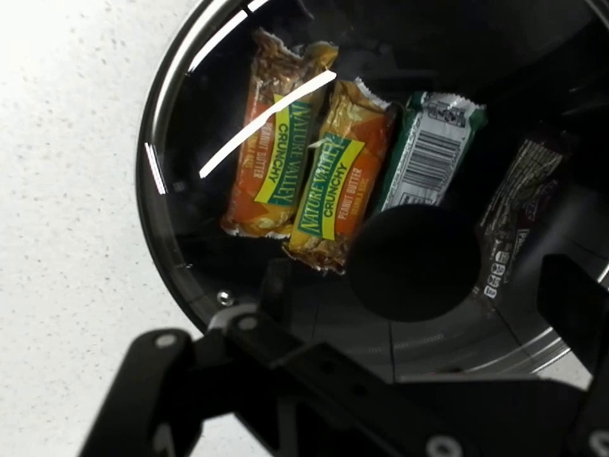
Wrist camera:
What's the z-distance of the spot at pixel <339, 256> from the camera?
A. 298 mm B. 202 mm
A.
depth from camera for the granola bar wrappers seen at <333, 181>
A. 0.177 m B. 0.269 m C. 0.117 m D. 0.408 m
B.
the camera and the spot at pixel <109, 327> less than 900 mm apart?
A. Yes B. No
A.
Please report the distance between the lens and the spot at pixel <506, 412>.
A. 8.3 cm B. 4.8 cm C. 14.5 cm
A.
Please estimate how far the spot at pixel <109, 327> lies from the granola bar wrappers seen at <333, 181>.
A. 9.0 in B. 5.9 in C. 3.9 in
A.
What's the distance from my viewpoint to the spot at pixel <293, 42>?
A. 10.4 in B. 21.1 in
A.
